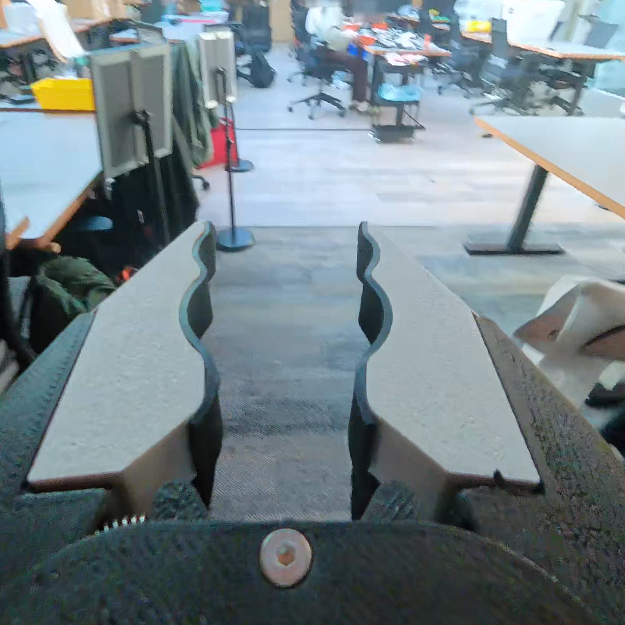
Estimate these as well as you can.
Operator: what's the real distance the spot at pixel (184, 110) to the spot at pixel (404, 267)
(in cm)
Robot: 251.0 cm.
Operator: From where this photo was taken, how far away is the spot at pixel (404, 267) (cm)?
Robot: 11.0 cm.
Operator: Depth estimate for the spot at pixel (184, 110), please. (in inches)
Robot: 87.6 in.
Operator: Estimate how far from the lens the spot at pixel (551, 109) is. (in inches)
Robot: 188.3 in.
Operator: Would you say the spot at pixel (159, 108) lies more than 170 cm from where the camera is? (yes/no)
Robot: No.
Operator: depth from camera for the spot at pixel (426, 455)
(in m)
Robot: 0.070 m.
